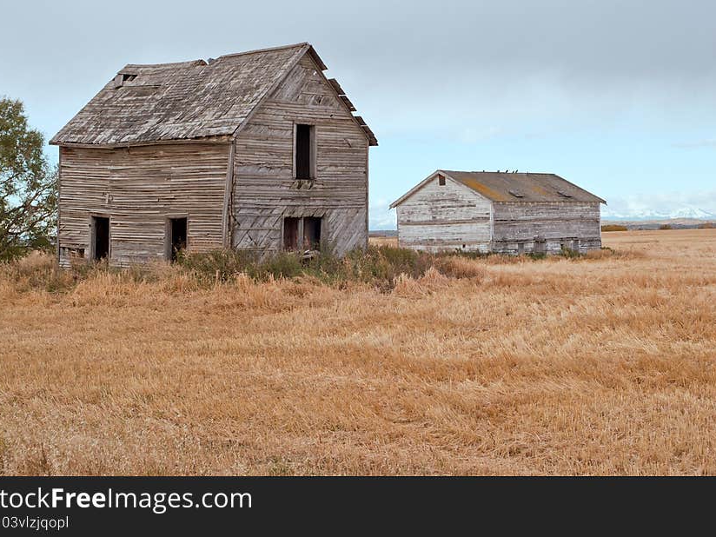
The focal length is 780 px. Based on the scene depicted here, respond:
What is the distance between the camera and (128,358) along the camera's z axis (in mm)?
10977

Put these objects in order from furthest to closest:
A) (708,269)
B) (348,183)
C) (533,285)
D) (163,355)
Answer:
(708,269)
(348,183)
(533,285)
(163,355)

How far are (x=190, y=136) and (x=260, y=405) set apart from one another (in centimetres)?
1422

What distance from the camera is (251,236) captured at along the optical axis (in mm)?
21141

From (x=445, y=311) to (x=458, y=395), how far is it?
6.60m

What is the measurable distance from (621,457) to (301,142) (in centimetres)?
1807

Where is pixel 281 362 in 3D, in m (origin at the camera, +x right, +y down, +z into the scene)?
(-1.04, 1.28, 10.56)

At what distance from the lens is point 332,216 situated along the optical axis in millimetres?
23141

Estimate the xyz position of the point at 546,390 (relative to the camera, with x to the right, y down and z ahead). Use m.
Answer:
(2.13, 1.38, 8.83)

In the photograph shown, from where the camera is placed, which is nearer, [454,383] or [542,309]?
[454,383]

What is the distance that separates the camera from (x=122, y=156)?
2270cm

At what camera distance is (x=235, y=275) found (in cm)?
1927

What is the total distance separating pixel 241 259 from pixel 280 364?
9991 millimetres

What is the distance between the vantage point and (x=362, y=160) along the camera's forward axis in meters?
24.0

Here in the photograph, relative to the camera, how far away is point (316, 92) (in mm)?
22641

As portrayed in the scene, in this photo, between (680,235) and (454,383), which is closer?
(454,383)

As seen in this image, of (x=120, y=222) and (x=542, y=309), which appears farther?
(x=120, y=222)

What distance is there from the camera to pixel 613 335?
12.0m

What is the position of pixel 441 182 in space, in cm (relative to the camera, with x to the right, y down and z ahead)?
(434, -443, 4044)

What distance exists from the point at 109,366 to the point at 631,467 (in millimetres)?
6886

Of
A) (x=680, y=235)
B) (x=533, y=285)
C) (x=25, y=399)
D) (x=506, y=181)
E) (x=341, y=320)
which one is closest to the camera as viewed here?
(x=25, y=399)

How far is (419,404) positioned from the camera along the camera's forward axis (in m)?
8.17

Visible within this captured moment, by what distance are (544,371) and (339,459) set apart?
14.2 ft
